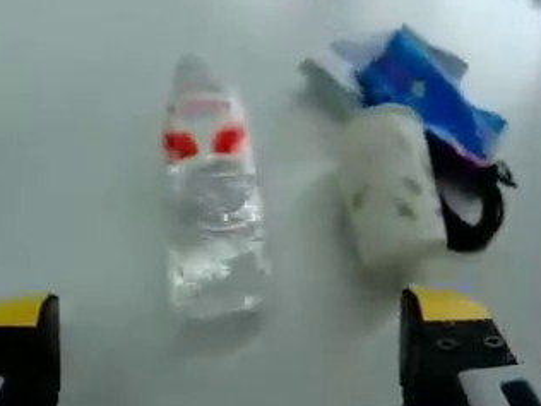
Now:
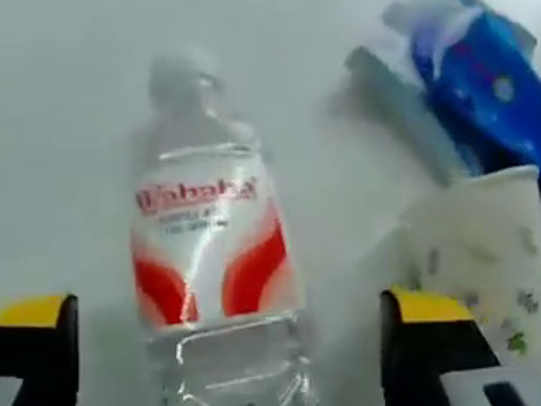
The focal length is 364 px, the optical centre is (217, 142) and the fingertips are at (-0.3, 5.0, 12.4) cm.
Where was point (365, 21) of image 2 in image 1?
[325, 53]
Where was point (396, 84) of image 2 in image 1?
[339, 90]
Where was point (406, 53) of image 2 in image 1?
[350, 72]
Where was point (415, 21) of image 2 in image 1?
[360, 51]
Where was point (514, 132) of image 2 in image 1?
[427, 119]
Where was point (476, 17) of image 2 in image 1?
[394, 38]
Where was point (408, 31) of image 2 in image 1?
[353, 57]
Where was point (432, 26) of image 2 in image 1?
[371, 52]
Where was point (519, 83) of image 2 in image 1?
[431, 84]
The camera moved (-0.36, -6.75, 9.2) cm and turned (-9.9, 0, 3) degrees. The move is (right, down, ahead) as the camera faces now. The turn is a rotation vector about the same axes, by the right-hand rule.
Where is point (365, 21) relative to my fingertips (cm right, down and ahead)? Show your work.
Match in image 1: (325, 53)
Lens distortion: too large to triangulate
Depth by eye ≈ 24.2 cm
Right of the camera ≈ 10.9 cm
Down from the camera ≈ -8.9 cm
Offset = (right, down, depth) − fingertips = (10.9, -8.9, 24.2) − (-0.3, 5.0, 12.4) = (11.2, -13.9, 11.8) cm
Would closing now pinch that exact spot? no
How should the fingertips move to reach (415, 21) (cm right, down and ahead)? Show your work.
Match in image 1: (360, 51)
Lens distortion: too large to triangulate
Depth by eye ≈ 22.8 cm
Right of the camera ≈ 14.5 cm
Down from the camera ≈ -8.9 cm
Offset = (right, down, depth) − fingertips = (14.5, -8.9, 22.8) − (-0.3, 5.0, 12.4) = (14.8, -13.9, 10.4) cm
Would closing now pinch that exact spot? no
